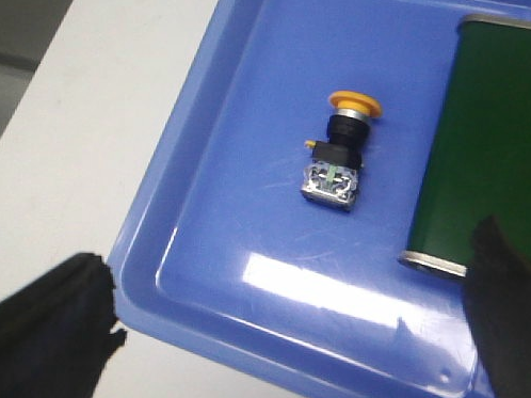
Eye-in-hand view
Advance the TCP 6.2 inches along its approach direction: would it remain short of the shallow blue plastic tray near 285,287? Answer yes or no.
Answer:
yes
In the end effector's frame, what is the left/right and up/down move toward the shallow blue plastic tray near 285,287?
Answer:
right by 0.1 inches and down by 5.0 inches
